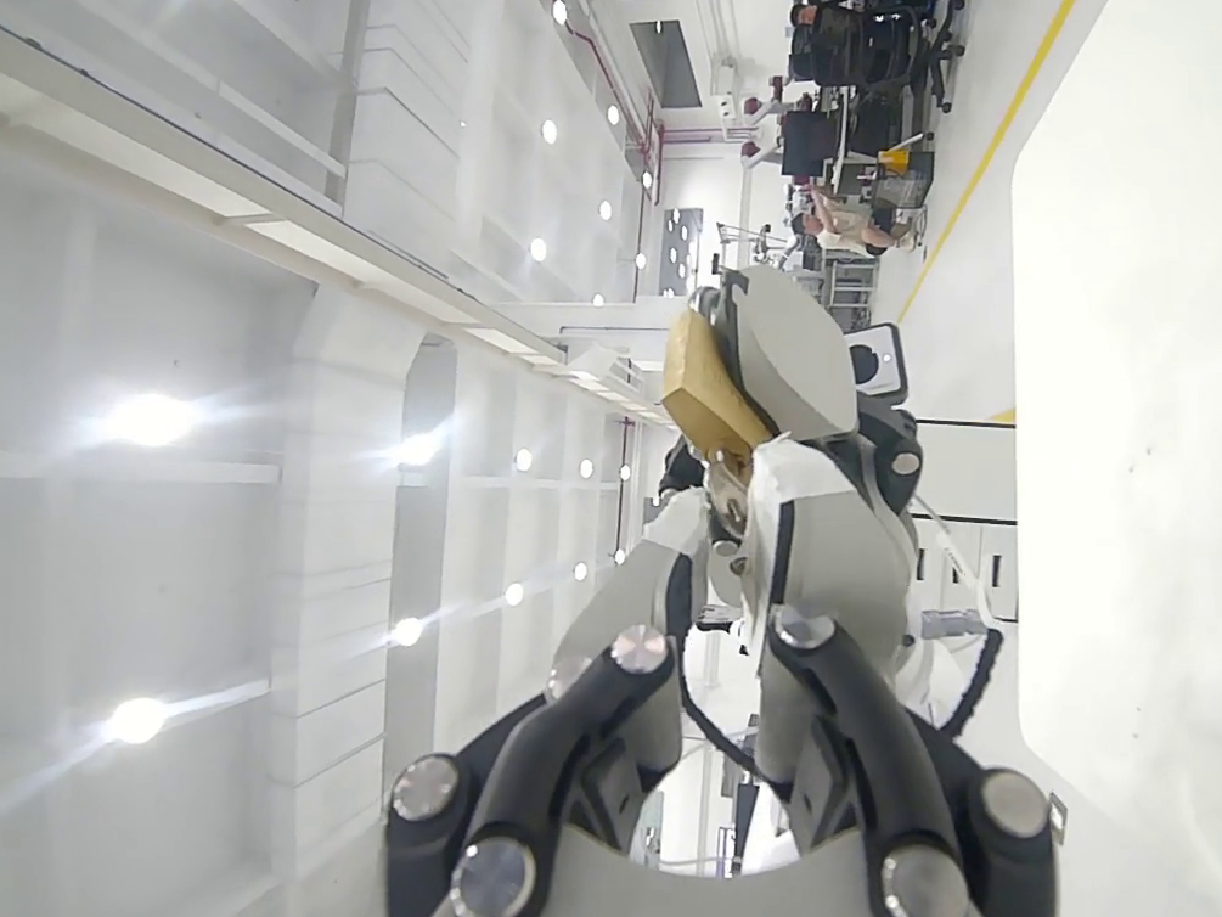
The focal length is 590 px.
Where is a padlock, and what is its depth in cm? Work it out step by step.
Pixel: (699, 394)
Edge pixels: (676, 422), (735, 385)
Apparent size = sqrt((735 - 676)^2 + (422 - 385)^2) = 70 px
Real size ≈ 1.8 cm
Distance = focal length * real size / apparent size = 590 * 1.8 / 70 = 15.2 cm
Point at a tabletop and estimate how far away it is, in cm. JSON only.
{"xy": [1218, 459], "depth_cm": 29.8}
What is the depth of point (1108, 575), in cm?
41.2
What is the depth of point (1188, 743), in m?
0.312
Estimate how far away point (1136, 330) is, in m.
0.379
